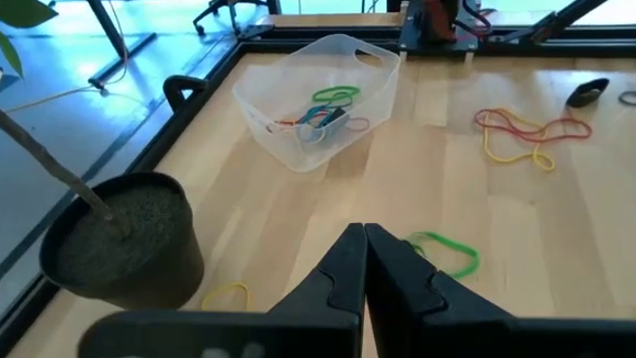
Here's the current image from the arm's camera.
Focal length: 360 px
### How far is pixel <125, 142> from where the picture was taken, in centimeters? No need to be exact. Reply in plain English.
Pixel <125, 142> has a depth from the camera of 207 cm.

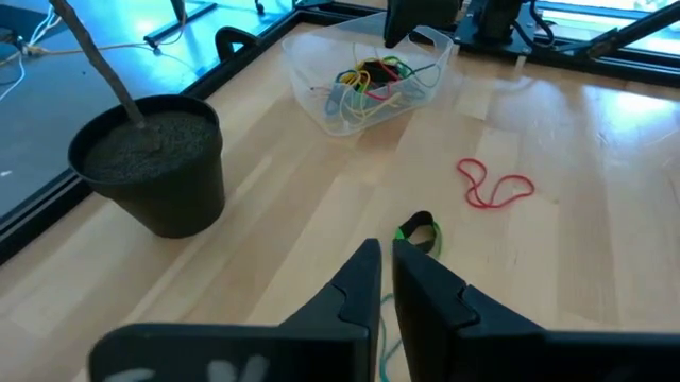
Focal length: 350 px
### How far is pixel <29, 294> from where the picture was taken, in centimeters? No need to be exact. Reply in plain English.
Pixel <29, 294> has a depth from the camera of 30 cm.

